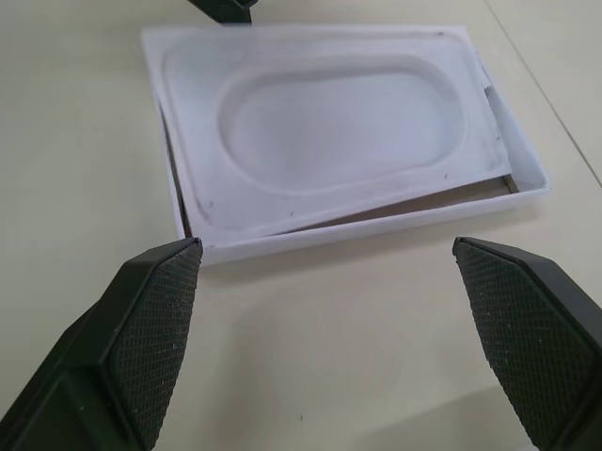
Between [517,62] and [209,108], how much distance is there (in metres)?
0.24

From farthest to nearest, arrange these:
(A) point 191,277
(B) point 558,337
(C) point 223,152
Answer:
1. (C) point 223,152
2. (A) point 191,277
3. (B) point 558,337

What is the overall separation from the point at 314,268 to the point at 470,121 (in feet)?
0.41

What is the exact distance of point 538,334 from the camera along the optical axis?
66 mm

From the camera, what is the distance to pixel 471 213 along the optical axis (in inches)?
7.33

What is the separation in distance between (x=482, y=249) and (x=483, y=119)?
0.492ft

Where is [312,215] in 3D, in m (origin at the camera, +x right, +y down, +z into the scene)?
(0.007, -0.004, 0.153)

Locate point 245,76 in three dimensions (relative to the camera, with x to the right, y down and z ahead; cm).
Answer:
(-2.3, -6.8, 16.8)

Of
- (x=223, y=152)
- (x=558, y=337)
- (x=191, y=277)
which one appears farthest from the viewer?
(x=223, y=152)

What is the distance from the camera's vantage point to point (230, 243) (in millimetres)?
139

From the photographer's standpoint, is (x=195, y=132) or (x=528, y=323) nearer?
(x=528, y=323)

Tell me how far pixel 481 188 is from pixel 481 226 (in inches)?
0.92

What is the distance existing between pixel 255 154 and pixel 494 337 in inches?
4.50

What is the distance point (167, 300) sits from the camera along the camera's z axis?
0.07 metres

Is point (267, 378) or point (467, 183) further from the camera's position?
point (467, 183)

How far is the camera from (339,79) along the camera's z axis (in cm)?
19.1

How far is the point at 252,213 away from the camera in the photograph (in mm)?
147

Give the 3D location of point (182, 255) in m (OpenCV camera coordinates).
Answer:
(-0.026, 0.007, 0.086)

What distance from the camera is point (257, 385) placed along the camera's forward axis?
0.12m

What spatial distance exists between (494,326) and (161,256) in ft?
0.24

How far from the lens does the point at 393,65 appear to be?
0.20 m

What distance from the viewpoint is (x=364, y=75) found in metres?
0.20

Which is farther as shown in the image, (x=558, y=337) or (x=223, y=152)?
(x=223, y=152)
